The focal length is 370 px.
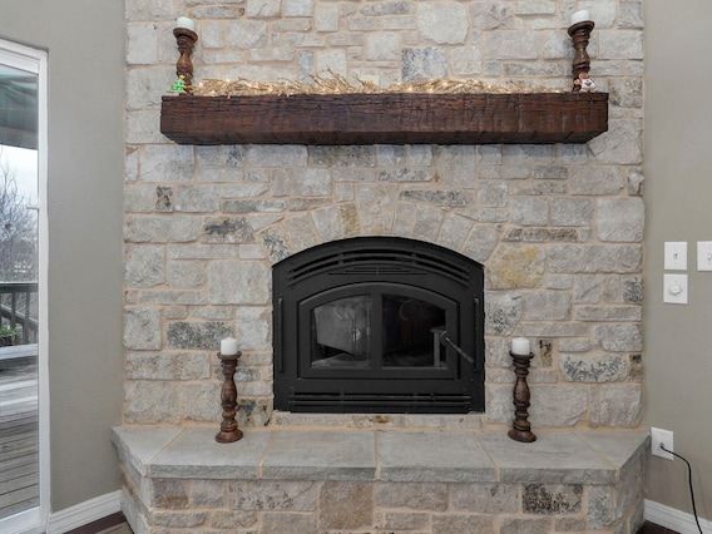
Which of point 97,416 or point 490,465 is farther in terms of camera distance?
point 97,416

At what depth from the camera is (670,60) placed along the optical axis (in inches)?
65.0

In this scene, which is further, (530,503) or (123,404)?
(123,404)

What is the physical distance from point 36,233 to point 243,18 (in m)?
1.35

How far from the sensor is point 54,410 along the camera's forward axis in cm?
162

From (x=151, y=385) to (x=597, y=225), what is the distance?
2.21 metres

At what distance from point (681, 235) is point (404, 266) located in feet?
3.94

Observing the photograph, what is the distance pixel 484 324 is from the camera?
1.76m

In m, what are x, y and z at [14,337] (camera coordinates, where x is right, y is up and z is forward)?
(-1.46, -0.30, 1.59)

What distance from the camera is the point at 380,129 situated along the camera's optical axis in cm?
157

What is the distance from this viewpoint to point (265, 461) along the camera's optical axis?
1472 millimetres

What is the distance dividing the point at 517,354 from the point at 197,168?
1.68 meters

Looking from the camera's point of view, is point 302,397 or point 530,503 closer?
point 530,503

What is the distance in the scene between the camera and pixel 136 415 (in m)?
1.74

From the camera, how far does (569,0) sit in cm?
173

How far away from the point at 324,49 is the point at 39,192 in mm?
1413

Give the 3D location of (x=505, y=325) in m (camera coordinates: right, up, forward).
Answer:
(0.70, -0.27, 1.74)

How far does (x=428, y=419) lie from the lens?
1.74 meters

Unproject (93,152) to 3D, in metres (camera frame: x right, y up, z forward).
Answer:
(-1.19, 0.52, 1.68)

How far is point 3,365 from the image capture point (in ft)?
5.11

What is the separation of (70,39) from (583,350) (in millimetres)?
2679
